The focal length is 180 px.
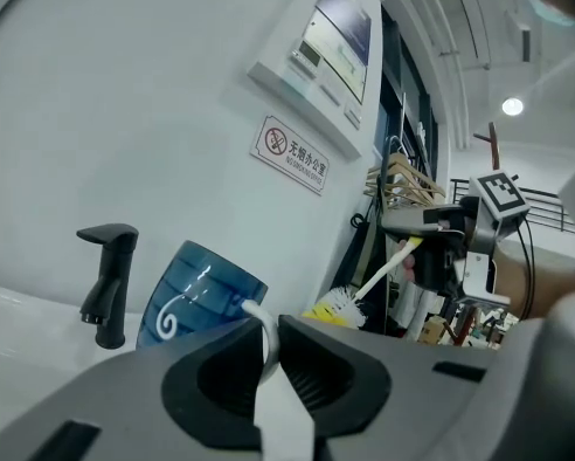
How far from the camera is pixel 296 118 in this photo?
41.6 centimetres

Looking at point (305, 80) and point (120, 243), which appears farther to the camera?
point (305, 80)

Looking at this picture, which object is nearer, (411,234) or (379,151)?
(411,234)

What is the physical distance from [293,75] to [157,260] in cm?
48.9

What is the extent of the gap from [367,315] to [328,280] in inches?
6.25

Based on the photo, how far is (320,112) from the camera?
0.403m

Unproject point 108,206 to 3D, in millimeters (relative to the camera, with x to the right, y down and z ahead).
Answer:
(-285, -38, 198)

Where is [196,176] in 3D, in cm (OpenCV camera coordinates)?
(-16.6, -10.1, 29.0)

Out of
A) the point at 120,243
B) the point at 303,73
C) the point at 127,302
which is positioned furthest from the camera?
the point at 303,73

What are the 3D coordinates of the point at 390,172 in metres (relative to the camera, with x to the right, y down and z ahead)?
(0.485, -0.264, 0.752)

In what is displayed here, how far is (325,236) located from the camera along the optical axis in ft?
1.847

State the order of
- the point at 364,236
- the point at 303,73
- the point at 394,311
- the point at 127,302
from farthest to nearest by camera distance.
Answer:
1. the point at 394,311
2. the point at 364,236
3. the point at 303,73
4. the point at 127,302

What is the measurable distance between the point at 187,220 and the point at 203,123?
0.618ft

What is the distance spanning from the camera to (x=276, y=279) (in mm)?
462

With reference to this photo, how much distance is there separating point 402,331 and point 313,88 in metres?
1.243

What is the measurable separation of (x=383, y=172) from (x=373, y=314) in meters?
0.480

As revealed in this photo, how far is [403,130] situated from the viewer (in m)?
1.684

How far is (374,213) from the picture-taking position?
55.2 centimetres

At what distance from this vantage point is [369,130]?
0.573m

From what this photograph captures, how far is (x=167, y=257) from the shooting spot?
27.7 cm

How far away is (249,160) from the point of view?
0.356 meters

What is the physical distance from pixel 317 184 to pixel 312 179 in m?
0.023

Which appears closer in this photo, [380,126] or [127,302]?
[127,302]
